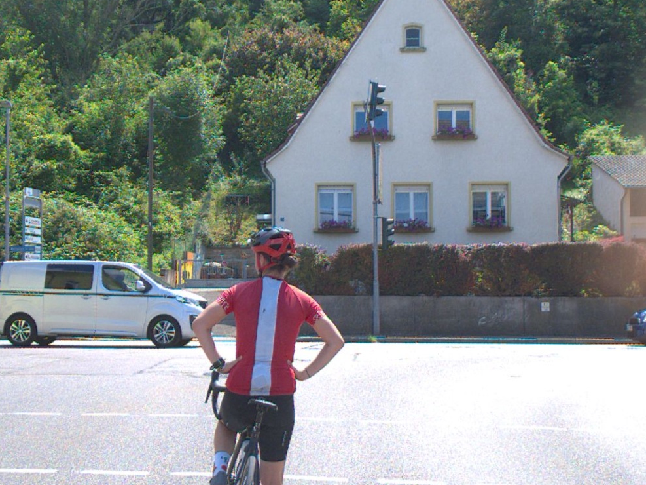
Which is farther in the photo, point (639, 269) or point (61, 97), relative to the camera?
point (61, 97)

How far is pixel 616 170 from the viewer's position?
53471 mm

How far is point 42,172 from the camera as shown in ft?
144

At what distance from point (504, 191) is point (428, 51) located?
518 cm

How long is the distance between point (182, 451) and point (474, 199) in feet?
93.6

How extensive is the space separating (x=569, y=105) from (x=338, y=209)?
3582cm

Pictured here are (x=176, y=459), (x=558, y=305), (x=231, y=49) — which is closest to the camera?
(x=176, y=459)

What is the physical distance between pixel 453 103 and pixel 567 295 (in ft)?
27.9

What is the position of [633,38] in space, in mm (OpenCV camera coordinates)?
(21888, -13736, 76916)

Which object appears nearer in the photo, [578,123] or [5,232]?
[5,232]

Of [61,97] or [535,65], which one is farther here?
[535,65]

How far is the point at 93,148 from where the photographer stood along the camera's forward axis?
52.5 meters

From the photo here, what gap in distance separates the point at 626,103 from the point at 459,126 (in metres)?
37.7

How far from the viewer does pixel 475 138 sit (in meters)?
35.9

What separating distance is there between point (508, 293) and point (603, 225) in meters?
19.1

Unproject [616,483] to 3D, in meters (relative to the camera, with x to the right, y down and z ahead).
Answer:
(2.18, 1.71, 8.00)

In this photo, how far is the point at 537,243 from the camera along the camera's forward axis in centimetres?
3035

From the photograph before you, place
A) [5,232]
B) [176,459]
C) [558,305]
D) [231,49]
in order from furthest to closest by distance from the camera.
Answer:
[231,49] > [5,232] > [558,305] > [176,459]

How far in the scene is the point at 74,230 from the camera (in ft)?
116

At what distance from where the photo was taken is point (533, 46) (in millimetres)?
73616

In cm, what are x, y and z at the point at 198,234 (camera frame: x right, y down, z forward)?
(-593, -35, 5016)

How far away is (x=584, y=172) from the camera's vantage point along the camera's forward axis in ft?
202

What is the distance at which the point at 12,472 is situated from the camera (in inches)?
315
